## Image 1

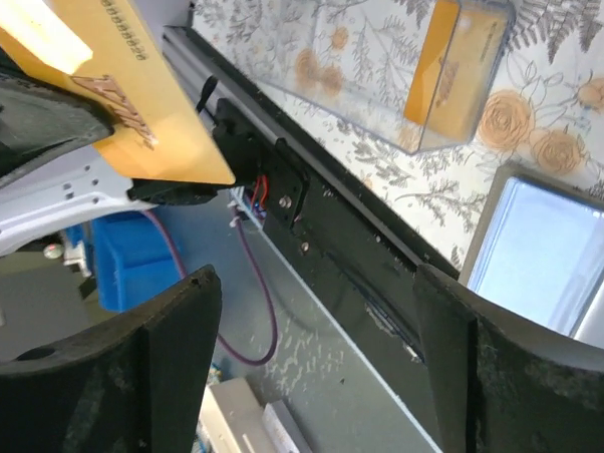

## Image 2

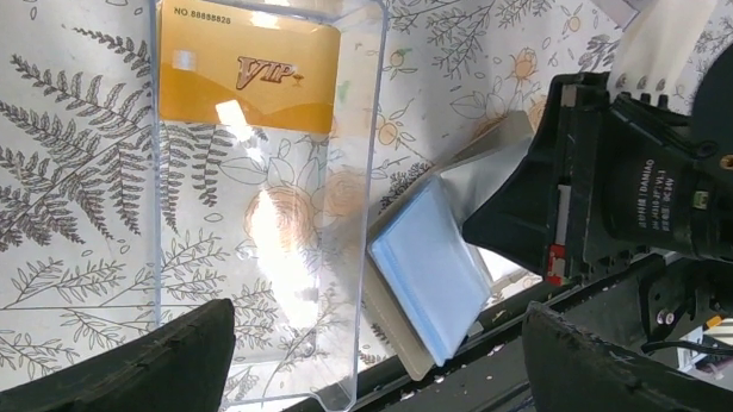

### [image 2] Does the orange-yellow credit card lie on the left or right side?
left

